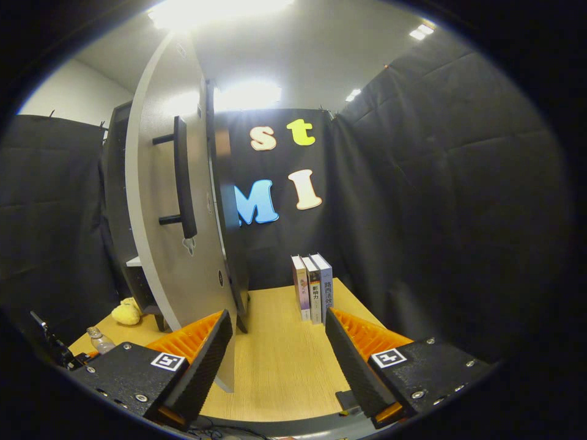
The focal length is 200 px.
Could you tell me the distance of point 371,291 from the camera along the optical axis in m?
0.944

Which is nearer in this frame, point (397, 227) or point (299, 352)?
point (299, 352)

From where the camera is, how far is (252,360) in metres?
0.369

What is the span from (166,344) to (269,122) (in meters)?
1.401

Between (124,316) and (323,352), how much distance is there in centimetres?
79.2

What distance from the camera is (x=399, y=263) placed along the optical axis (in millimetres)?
759

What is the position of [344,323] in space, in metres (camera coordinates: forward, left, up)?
(0.117, -0.038, -0.083)

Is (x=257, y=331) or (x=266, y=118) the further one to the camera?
(x=266, y=118)

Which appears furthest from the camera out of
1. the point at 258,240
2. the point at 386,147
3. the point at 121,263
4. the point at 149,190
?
the point at 258,240

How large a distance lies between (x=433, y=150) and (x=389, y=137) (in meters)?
0.277

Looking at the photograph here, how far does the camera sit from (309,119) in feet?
4.132

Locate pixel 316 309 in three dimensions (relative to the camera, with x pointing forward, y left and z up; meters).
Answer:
(0.532, -0.075, -0.306)

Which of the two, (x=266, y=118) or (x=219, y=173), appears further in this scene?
(x=266, y=118)

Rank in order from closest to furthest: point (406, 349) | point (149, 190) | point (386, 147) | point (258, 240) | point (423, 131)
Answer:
1. point (406, 349)
2. point (149, 190)
3. point (423, 131)
4. point (386, 147)
5. point (258, 240)

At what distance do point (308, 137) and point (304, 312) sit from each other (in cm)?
118.8

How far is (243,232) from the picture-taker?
1.047 metres

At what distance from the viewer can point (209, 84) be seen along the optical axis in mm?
380

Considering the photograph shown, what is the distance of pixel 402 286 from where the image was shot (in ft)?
2.376

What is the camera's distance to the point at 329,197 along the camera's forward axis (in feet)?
3.871

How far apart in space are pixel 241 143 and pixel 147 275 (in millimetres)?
1181

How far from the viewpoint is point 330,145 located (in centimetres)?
124.5

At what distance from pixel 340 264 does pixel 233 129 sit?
3.941 ft

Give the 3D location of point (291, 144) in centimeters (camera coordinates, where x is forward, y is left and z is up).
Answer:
(119.3, 0.2, 56.1)
